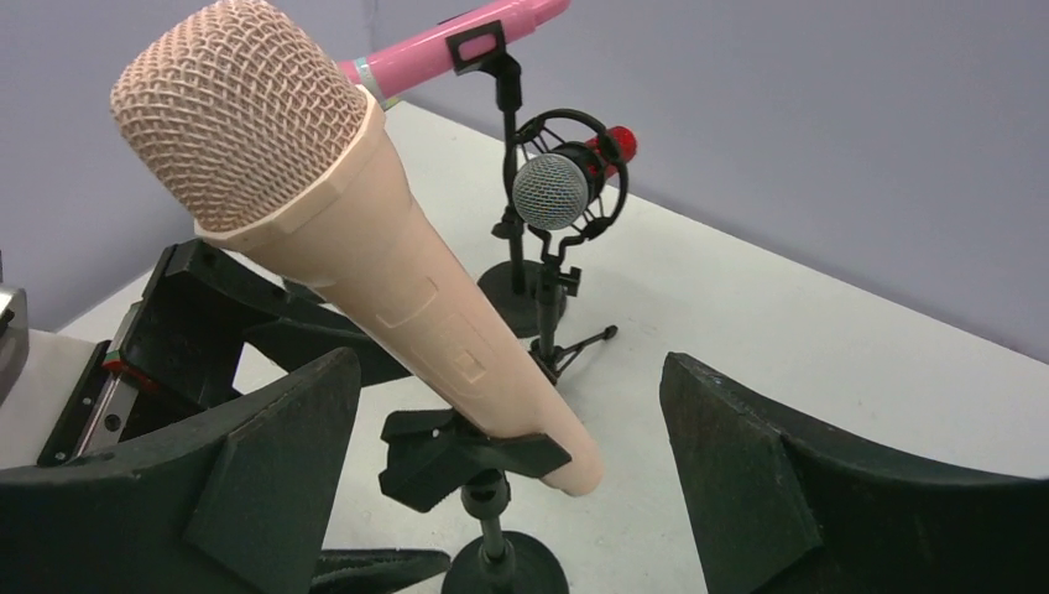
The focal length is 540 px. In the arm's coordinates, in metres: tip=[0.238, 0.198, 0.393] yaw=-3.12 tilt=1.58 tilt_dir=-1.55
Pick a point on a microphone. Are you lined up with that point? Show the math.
Microphone: pixel (249, 124)
Going straight down, the gripper lands at: (518, 471)
Error right in the picture ≈ -0.045 m
Error up in the picture ≈ 0.006 m
Picture right, in the arm's axes = (cos(yaw), sin(yaw)) = (cos(-3.12), sin(-3.12)) = (-1.000, -0.022)
Picture up, in the arm's axes = (-sin(yaw), cos(yaw)) = (0.022, -1.000)
Move = error right * picture right + error up * picture up = -0.045 * (-1.000, -0.022) + 0.006 * (0.022, -1.000) = (0.045, -0.005) m
New position = tip + move = (0.238, 0.198) + (0.045, -0.005) = (0.283, 0.193) m
Length of the move = sqrt(0.045^2 + (-0.005)^2) = 0.045 m
Lined up (within 0.02 m)? 0.045 >= 0.02, so no
